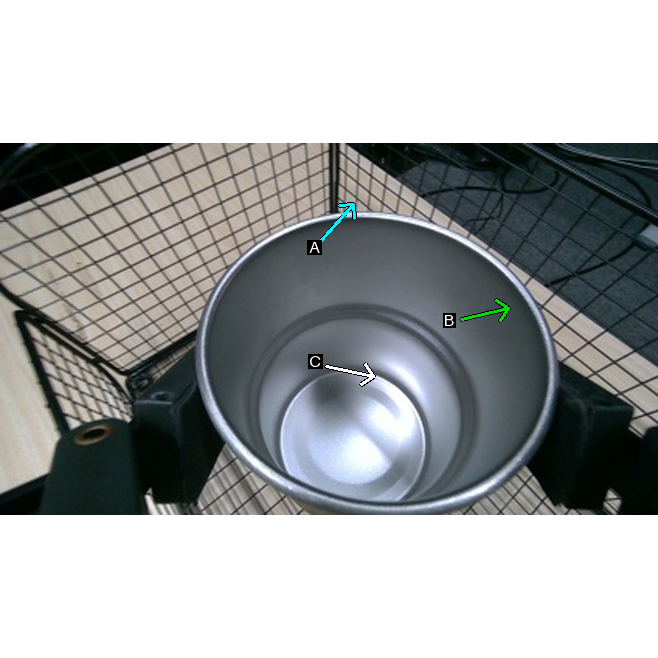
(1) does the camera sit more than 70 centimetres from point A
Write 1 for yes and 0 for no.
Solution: 0
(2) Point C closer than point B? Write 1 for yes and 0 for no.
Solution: 0
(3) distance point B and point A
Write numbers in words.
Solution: Thirty centimetres
